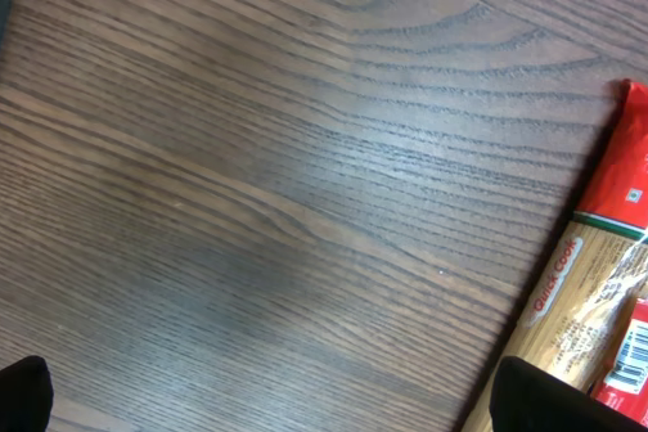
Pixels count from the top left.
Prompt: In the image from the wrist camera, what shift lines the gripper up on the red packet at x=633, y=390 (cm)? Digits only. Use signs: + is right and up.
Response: [+16.8, -7.5]

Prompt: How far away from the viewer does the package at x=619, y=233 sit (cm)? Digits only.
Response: 19.5

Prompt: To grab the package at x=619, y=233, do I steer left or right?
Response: right

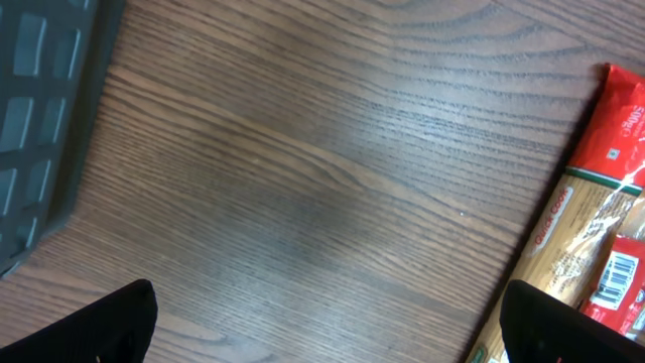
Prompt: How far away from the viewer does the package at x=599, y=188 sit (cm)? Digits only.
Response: 19.6

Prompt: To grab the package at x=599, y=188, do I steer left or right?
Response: right

